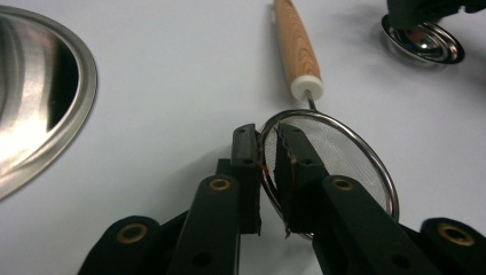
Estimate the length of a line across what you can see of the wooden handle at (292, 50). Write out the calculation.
True size ≈ 1.9 cm
Edges: (280, 53), (311, 46)
Apparent size = √((311 − 280)² + (53 − 46)²) = 32 px
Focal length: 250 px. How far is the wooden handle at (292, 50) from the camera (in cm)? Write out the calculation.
Depth = focal length × true size ÷ apparent size = 250 × 1.9 ÷ 32 = 14.8 cm
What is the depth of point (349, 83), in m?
0.187
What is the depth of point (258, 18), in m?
0.210
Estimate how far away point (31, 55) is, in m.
0.143
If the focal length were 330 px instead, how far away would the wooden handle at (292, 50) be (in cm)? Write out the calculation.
Depth = focal length × true size ÷ apparent size = 330 × 1.9 ÷ 32 = 19.6 cm
